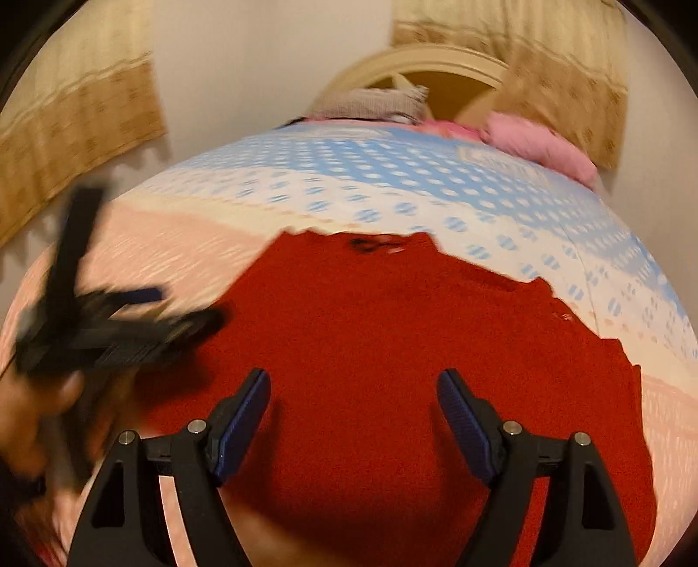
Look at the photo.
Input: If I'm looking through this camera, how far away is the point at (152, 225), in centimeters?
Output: Close to 35.5 cm.
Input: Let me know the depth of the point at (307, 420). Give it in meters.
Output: Estimated at 0.142 m.
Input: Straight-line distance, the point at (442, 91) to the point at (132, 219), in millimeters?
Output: That's roughly 1574 mm.
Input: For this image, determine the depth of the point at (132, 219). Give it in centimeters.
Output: Around 39.3 cm.
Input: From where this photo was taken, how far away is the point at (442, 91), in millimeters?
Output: 1115 mm or so.
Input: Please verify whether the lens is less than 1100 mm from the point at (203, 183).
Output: Yes
